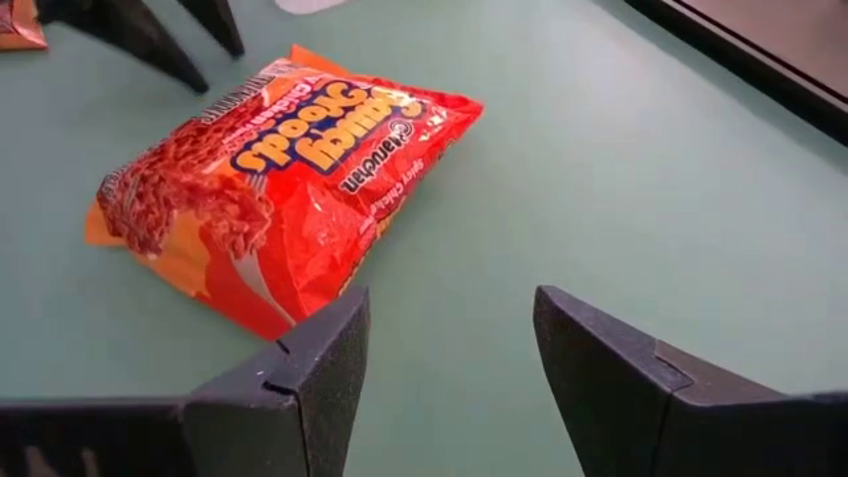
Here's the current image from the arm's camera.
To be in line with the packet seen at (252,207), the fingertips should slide 76 mm to the left.
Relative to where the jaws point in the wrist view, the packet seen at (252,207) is 10 mm up.
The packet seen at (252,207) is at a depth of 164 mm.
